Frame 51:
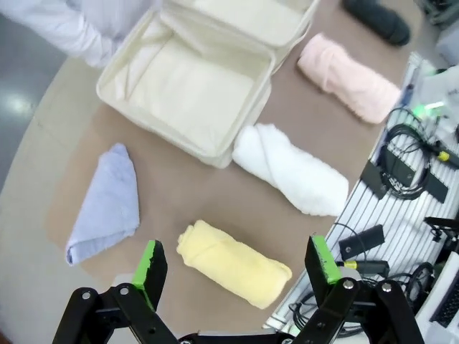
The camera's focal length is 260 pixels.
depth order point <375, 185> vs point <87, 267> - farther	point <375, 185>
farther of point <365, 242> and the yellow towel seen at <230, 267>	point <365, 242>
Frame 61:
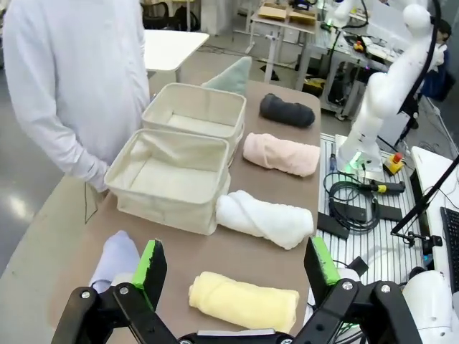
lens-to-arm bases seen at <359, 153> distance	97.5 cm
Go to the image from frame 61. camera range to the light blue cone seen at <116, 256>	49.6 cm
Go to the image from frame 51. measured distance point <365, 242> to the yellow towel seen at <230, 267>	44.3 cm
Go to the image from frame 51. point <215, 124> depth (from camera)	53.7 cm
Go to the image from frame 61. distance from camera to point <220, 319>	51.4 cm
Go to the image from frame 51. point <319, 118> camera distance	54.4 cm
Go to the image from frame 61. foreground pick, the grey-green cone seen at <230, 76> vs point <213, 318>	point <213, 318>
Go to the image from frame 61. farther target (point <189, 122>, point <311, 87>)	point <311, 87>
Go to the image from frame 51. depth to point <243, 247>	49.4 cm
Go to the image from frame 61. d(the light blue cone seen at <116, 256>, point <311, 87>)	256.1 cm
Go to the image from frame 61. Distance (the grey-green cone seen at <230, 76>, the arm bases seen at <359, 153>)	60.4 cm
